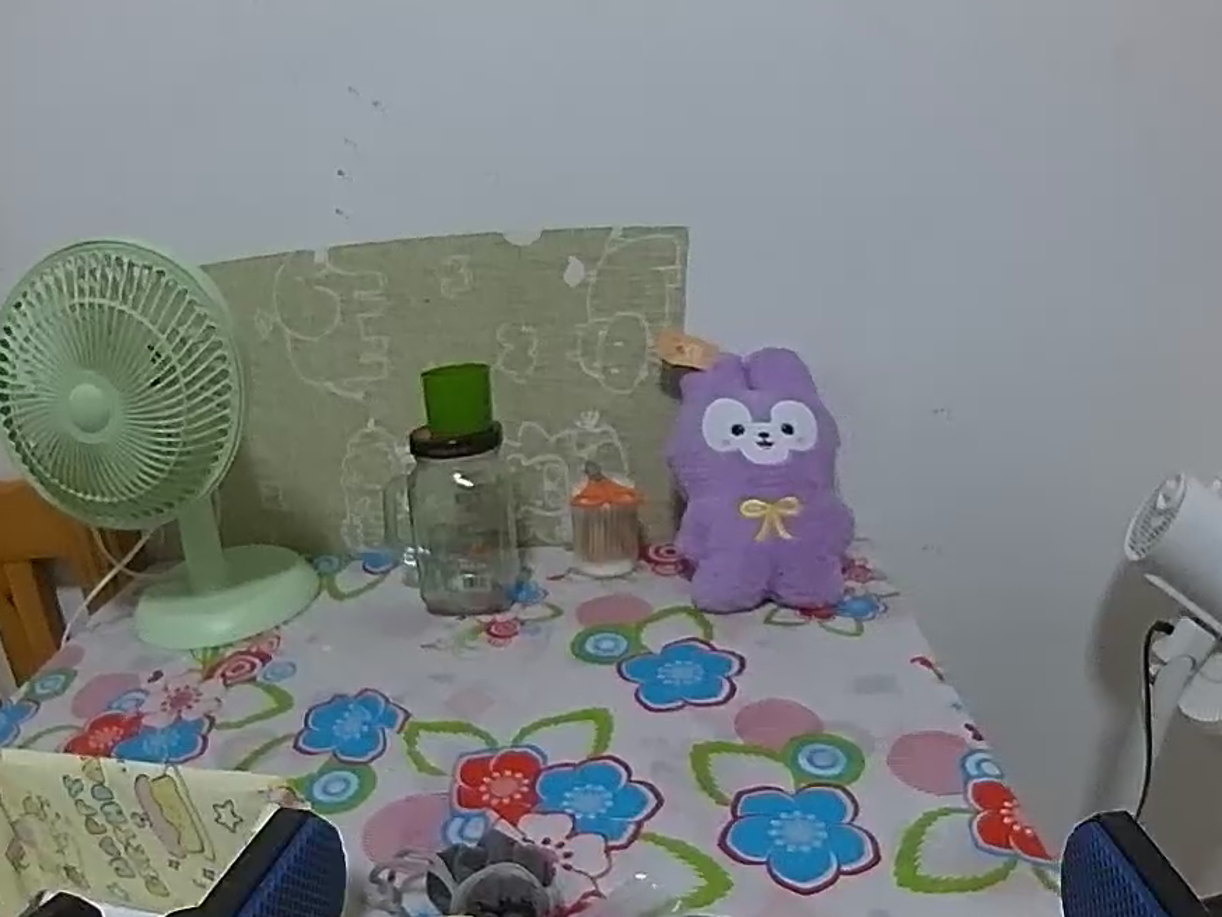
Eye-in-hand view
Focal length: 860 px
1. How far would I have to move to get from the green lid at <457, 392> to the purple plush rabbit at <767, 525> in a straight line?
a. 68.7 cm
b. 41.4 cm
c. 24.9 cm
c.
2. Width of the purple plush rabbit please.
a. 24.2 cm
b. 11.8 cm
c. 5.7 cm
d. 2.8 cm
b.
